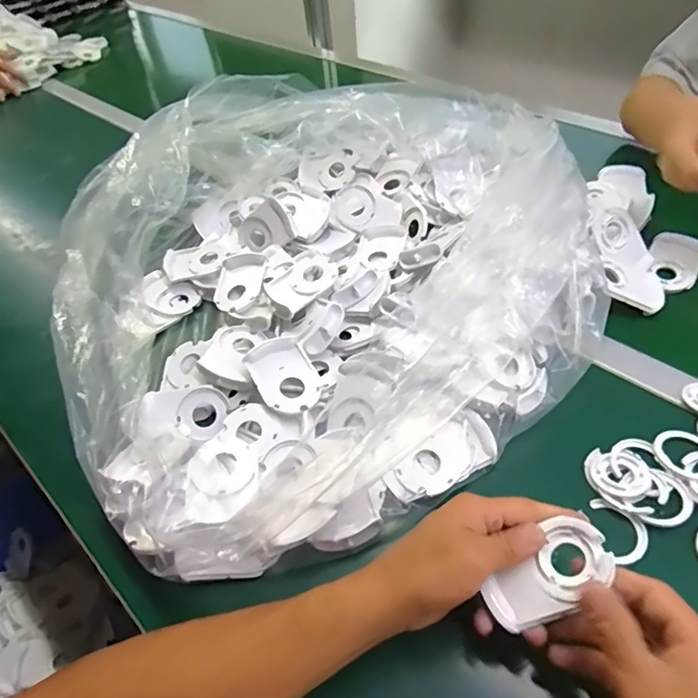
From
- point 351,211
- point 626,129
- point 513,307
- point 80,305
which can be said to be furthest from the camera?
point 626,129

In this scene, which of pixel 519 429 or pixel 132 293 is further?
pixel 132 293

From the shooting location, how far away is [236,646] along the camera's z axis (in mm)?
335

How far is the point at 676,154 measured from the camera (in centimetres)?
53.3

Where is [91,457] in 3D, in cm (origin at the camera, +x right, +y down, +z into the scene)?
(-22.2, 9.3, 45.3)

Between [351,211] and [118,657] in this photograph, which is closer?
[118,657]

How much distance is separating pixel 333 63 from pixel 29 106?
692 mm

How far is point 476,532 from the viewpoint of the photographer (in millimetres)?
341

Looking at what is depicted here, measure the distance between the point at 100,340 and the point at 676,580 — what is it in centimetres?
55.1

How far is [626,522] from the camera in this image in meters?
0.419

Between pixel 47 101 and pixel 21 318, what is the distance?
76.3 centimetres

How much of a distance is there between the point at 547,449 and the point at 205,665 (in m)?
0.344

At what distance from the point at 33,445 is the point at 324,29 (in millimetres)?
1087

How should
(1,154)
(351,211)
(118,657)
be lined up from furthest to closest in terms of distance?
(1,154), (351,211), (118,657)

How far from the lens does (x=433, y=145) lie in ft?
2.149

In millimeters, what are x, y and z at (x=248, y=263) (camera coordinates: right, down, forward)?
(-120, -102, 627)

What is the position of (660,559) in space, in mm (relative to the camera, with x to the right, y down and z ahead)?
(234, 158, 394)

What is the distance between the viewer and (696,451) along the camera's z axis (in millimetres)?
443

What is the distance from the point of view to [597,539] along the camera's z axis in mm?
336

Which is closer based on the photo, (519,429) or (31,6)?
(519,429)

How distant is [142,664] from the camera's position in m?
0.325

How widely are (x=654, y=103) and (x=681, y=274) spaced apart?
0.282 m

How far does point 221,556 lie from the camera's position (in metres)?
0.369
